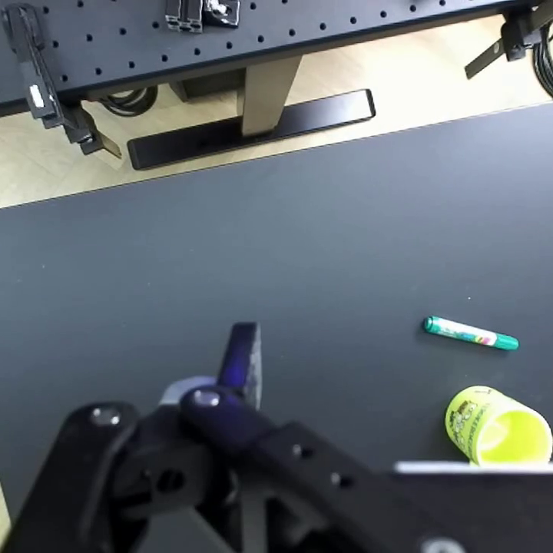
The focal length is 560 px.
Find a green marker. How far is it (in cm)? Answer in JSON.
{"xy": [440, 327], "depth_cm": 66.5}
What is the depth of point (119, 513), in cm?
10.1
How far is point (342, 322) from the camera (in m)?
0.67
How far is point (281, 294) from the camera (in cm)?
65.7
